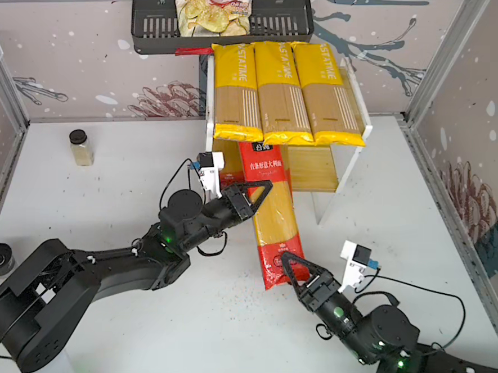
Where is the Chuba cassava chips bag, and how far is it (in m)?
(208, 7), 0.891 m
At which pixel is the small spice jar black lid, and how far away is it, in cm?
(83, 153), 108.9 cm
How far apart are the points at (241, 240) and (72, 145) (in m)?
0.55
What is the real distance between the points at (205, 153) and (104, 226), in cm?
38.6
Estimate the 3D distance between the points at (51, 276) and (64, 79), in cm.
78.4
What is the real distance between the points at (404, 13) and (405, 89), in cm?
26.2
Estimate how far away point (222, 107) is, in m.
0.76
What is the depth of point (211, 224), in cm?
71.5
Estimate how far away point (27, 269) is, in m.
0.49
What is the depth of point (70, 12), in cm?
101.8
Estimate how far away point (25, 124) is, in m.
1.26
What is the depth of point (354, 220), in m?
1.01
